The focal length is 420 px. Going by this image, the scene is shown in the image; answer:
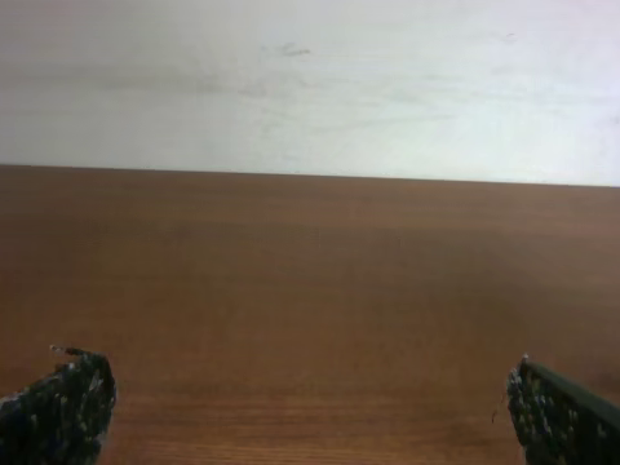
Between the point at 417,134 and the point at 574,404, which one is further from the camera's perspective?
the point at 417,134

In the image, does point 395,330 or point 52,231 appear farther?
point 52,231

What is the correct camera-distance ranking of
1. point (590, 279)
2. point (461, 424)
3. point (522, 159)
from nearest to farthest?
point (461, 424) < point (590, 279) < point (522, 159)

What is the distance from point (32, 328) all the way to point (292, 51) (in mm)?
423

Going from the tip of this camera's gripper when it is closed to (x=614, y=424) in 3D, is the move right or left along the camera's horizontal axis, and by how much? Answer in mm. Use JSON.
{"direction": "right", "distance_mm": 48}

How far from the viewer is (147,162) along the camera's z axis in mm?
631

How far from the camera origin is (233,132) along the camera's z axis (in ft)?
1.976

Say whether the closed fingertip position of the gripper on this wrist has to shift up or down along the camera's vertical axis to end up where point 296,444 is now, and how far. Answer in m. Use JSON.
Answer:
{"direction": "down", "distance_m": 0.098}

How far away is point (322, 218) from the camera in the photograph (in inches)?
20.08

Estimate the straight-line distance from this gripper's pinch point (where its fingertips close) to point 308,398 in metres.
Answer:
0.210

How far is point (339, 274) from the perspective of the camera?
1.356 feet

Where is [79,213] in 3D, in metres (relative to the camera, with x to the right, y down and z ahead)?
(-0.276, -0.023, 0.508)

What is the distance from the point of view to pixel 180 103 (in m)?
0.585

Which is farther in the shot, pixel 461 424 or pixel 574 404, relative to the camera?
pixel 461 424

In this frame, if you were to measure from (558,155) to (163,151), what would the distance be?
0.577 metres

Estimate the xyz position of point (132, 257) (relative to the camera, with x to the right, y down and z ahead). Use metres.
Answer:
(-0.180, 0.025, 0.429)

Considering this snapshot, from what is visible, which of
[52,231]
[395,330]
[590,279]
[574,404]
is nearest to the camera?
[574,404]

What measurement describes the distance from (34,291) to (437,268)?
38.1 centimetres

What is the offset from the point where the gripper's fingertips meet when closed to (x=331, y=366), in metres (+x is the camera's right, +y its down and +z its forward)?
(0.014, 0.066, 0.219)

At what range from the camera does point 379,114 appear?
1.899 feet

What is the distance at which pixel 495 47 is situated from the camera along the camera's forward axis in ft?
1.731

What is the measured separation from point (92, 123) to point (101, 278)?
0.309 m

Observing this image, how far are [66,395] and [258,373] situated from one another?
0.787 feet

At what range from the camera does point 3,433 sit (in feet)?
0.206

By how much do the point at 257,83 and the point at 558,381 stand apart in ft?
1.805

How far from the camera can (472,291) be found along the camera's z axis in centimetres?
39.5

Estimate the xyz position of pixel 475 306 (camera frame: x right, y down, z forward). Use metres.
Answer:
(0.150, 0.067, 0.375)
